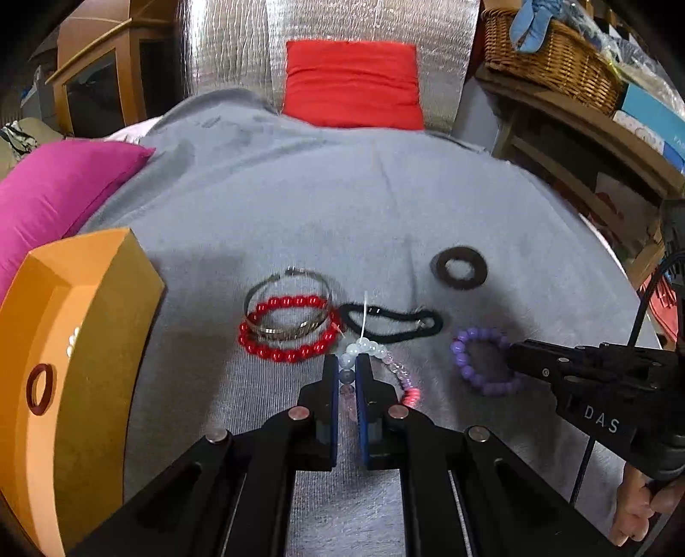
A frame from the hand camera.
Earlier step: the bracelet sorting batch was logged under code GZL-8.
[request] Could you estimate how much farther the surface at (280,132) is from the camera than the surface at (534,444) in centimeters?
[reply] 29.6 centimetres
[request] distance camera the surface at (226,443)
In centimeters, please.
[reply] 6.4 centimetres
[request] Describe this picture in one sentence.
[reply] Black robot grippers are working over a grey cloth scattered with bracelets and hair ties, with an open yellow box on the left and cushions around the edges.
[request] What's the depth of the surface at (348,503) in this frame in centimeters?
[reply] 10.3 centimetres
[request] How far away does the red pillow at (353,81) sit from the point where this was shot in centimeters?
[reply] 55.8 centimetres
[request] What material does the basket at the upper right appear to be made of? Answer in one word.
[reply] Wicker
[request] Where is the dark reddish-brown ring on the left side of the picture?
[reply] It is in the open yellow box.
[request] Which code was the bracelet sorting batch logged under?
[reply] Code GZL-8
